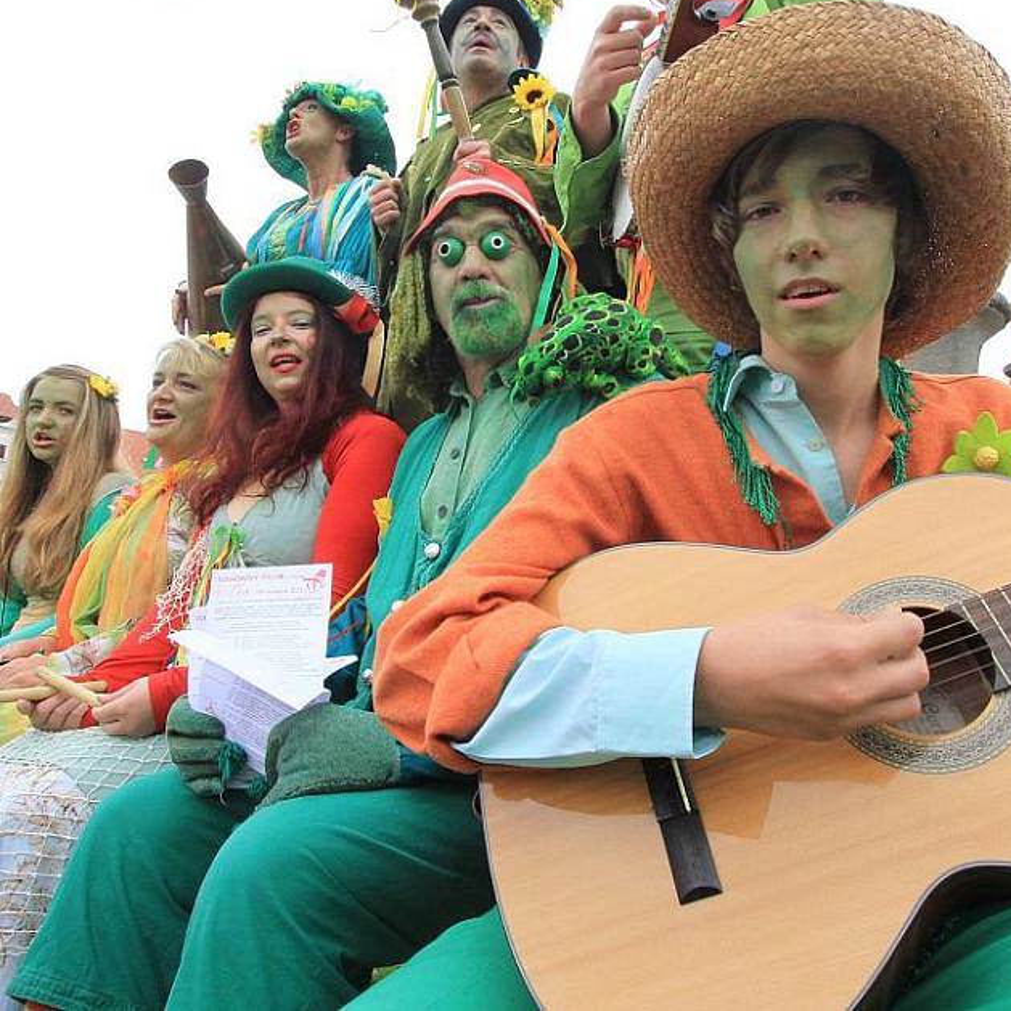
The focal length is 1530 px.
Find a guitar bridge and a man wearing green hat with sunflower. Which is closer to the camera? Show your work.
Guitar bridge: at (682, 830), depth ≈ 150.3 cm
Man wearing green hat with sunflower: at (502, 127), depth ≈ 293.5 cm
Comparison: 150.3 < 293.5
Closer to the camera: guitar bridge
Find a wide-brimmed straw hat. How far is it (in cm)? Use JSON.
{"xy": [855, 90], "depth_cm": 175.8}
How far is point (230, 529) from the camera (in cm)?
244.2
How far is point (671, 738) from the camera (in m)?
1.516
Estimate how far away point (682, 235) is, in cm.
193.3
